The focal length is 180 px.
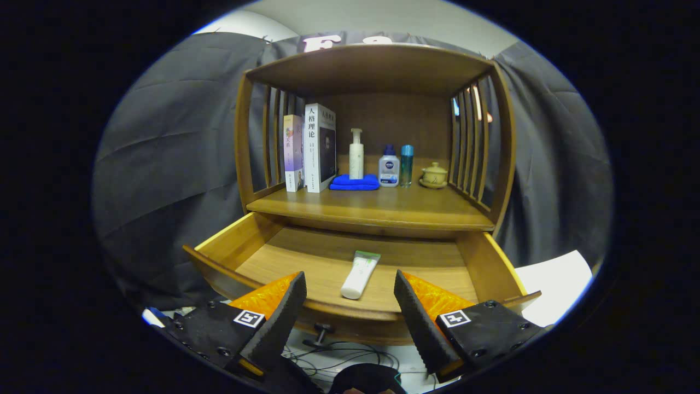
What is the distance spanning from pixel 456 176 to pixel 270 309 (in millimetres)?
601

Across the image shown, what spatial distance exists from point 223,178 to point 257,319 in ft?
3.084

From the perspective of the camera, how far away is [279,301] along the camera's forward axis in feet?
0.297

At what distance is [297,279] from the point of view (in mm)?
124

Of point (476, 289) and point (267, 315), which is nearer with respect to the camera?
point (267, 315)

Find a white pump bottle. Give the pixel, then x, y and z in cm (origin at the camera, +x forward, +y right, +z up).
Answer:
[356, 155], at (51.1, 0.8, 16.6)

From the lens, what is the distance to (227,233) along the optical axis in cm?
27.8

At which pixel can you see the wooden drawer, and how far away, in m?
(480, 262), 0.247 m

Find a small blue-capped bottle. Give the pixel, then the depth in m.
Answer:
(388, 167), 0.501 m

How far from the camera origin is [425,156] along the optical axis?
22.40 inches

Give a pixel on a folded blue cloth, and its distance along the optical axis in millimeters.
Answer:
[355, 183], 482 millimeters

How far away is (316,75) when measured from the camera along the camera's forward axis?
34.6 cm

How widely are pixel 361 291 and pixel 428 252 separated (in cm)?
19.6

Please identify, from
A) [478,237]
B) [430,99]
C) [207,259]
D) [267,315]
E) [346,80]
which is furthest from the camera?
[430,99]

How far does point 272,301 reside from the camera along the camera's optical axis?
3.53 inches

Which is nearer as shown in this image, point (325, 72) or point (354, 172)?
point (325, 72)

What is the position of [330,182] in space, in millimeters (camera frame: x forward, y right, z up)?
(516, -71, 73)

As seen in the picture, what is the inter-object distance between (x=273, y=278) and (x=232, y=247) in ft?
0.358

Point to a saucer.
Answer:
[434, 185]

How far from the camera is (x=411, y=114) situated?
523 mm

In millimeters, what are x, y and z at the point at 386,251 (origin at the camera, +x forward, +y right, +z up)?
(374, 70, -119)

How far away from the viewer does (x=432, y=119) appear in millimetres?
514
